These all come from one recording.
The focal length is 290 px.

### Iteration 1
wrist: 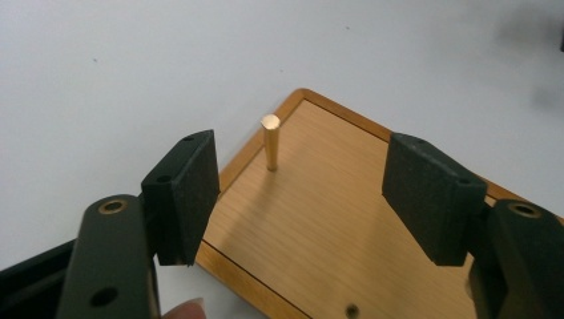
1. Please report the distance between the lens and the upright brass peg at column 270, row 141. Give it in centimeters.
~14.0 cm

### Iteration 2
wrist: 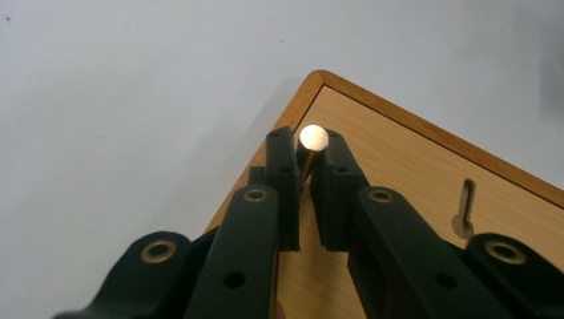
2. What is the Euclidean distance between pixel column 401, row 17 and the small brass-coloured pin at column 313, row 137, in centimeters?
~15.8 cm
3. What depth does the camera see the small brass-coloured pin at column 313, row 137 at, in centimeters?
~9.8 cm
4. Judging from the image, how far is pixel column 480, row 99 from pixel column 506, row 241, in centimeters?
~15.5 cm
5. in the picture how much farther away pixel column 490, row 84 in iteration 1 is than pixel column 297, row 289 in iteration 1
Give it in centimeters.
~9.2 cm
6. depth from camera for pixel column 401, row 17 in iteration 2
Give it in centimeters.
~20.2 cm
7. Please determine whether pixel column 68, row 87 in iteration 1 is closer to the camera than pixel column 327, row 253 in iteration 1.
no
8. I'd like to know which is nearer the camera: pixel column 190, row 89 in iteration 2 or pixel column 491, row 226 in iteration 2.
pixel column 491, row 226 in iteration 2
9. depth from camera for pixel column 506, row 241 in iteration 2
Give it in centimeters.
~6.1 cm
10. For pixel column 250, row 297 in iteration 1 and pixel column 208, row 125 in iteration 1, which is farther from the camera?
pixel column 208, row 125 in iteration 1
